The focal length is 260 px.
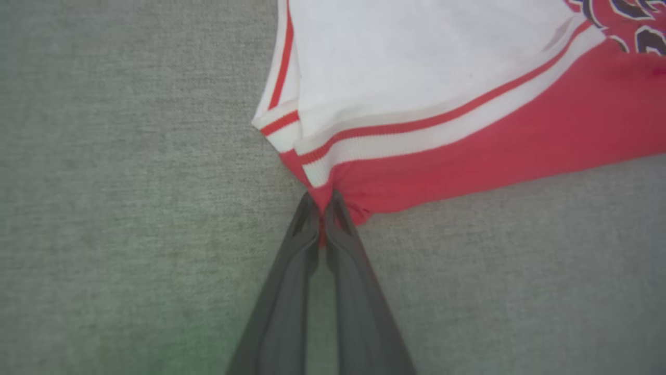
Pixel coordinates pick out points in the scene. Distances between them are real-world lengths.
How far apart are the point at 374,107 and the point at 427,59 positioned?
0.036 meters

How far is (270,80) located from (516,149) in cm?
11.3

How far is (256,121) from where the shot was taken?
105 mm

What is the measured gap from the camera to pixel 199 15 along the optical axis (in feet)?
0.376

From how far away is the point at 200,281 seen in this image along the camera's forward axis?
3.60 inches

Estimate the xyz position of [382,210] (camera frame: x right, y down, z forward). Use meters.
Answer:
(0.020, 0.013, 0.105)

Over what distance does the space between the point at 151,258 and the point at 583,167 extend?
0.635 feet

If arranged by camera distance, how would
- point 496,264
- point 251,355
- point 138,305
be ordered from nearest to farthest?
point 251,355, point 138,305, point 496,264

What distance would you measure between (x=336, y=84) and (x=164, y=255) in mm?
93

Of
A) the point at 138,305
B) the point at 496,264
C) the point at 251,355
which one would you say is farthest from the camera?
the point at 496,264

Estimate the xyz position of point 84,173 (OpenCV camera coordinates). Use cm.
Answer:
(-9.5, -0.2, 9.3)

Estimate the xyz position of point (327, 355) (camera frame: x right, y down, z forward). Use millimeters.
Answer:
(-2, 66, 93)

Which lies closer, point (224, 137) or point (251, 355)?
point (251, 355)

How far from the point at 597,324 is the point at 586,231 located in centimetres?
4.3

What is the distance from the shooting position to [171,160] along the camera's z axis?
9.8 cm

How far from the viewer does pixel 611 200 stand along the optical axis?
0.398 feet

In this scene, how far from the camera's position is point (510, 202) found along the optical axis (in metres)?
0.114

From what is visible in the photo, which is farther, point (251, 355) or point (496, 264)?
point (496, 264)

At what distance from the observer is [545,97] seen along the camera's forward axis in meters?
0.118

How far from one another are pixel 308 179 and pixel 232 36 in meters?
0.076

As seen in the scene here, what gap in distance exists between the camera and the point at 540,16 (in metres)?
0.130

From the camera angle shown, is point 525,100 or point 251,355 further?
point 525,100

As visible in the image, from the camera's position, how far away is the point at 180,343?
8.7 centimetres
